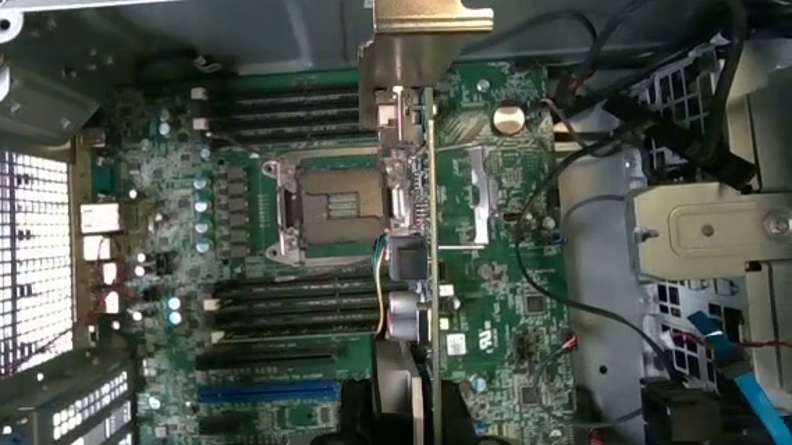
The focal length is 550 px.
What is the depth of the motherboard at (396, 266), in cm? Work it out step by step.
Actual size ≈ 29.7 cm
Edge pixels: (103, 281), (563, 259)
Apparent size = sqrt((563 - 103)^2 + (281 - 259)^2) = 461 px
Distance = focal length * actual size / apparent size = 550 * 29.7 / 461 = 35.4 cm
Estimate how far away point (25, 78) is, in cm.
24.7
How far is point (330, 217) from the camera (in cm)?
36.0
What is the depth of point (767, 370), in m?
0.271
